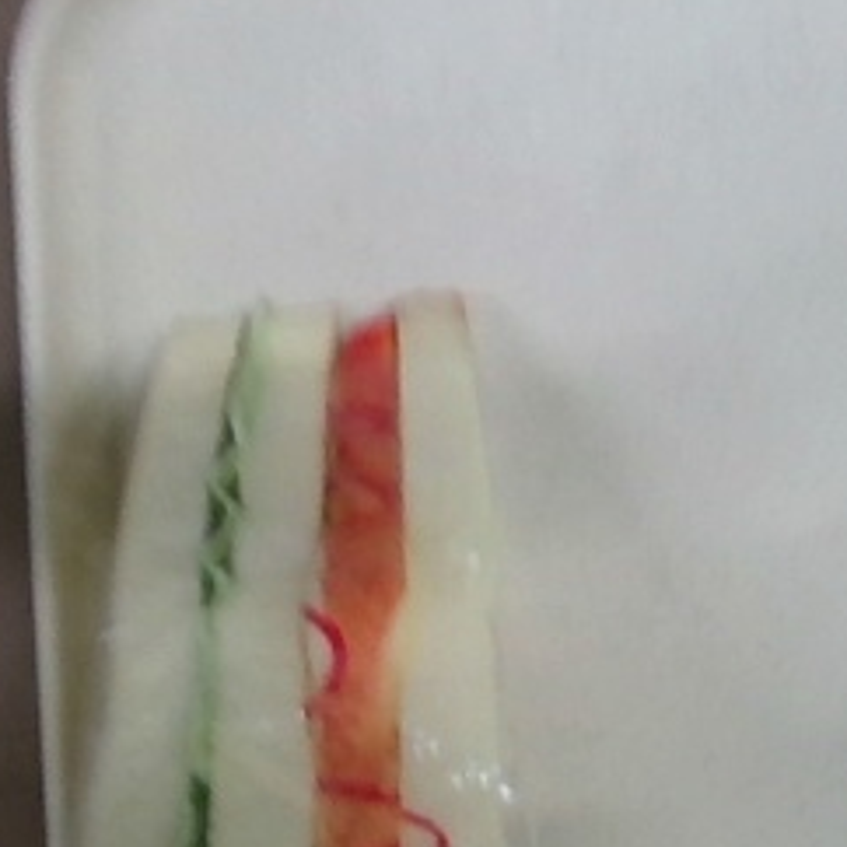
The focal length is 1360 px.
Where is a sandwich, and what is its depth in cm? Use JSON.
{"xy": [309, 799], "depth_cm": 14.4}
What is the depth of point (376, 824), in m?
0.14
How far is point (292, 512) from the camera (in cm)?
16.7
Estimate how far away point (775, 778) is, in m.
0.23
